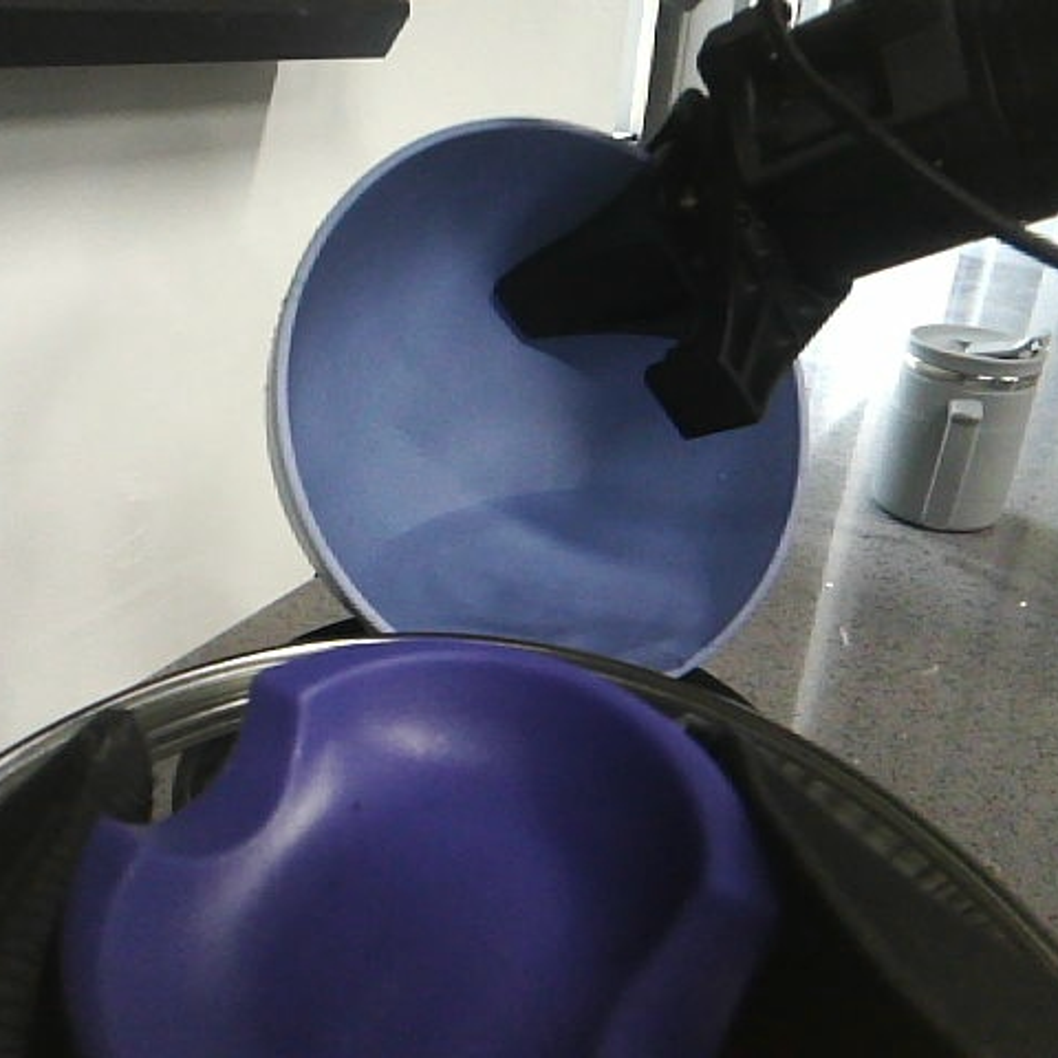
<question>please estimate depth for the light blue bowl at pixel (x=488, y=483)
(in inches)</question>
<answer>13.0 in.</answer>
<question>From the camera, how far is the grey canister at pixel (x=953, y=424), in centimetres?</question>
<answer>70.9 cm.</answer>
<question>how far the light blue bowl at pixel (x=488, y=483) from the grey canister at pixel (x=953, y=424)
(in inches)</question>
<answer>19.7 in.</answer>
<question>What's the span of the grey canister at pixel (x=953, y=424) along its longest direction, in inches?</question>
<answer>5.5 in.</answer>
